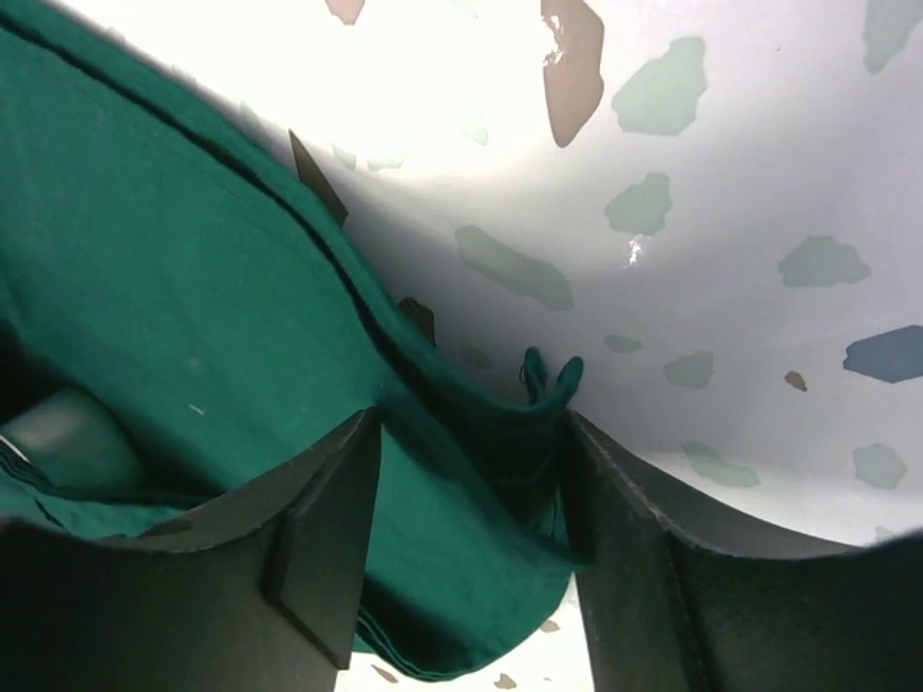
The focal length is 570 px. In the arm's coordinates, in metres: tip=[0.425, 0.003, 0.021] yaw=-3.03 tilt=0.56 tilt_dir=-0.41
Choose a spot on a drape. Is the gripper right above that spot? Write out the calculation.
Drape: at (534, 418)
Where the gripper would land: (473, 416)
Error right in the image ≈ 0.015 m
Error up in the image ≈ 0.003 m
Image right, in the arm's axes = (cos(yaw), sin(yaw)) = (cos(-3.03), sin(-3.03)) = (-0.994, -0.111)
Image up, in the arm's axes = (-sin(yaw), cos(yaw)) = (0.111, -0.994)
Move = error right × image right + error up × image up = 0.015 × (-0.994, -0.111) + 0.003 × (0.111, -0.994) = (-0.015, -0.005) m
Target = tip + move = (0.425, 0.003) + (-0.015, -0.005) = (0.410, -0.002) m
Length of the move = √((-0.015)² + (-0.005)²) = 0.016 m
Lined up (within 0.02 m)? 0.016 < 0.02, so yes
